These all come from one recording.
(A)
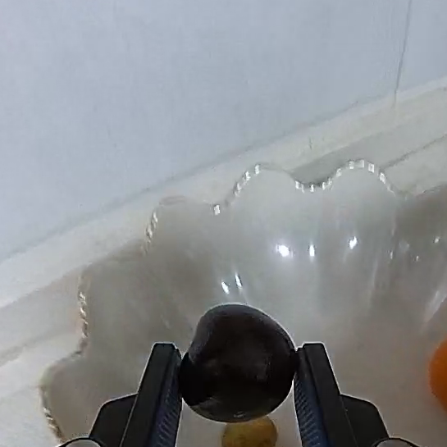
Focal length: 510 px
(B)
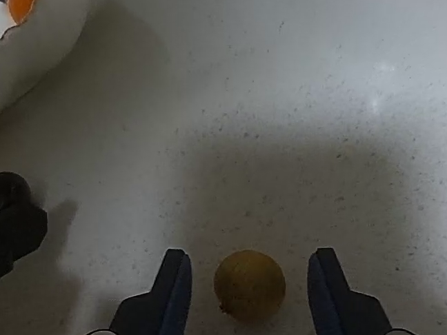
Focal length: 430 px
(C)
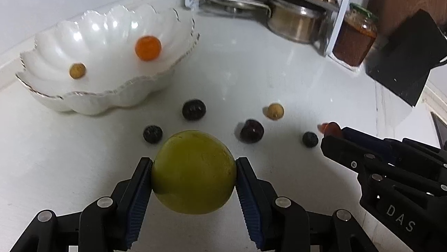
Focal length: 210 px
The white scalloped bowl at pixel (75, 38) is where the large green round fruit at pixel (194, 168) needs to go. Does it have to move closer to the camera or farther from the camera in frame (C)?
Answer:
Farther.
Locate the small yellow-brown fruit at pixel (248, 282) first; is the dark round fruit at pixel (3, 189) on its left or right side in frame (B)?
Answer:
Left.
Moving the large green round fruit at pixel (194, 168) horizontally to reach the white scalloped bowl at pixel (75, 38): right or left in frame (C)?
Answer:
Left.
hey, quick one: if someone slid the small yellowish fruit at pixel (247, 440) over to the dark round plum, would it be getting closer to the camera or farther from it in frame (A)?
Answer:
Closer.
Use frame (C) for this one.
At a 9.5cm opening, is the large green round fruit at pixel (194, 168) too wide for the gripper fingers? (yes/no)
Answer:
No.
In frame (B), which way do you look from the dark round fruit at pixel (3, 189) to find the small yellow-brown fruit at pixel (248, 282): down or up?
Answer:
Down.
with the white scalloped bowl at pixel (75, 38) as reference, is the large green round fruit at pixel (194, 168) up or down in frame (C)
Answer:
Down.
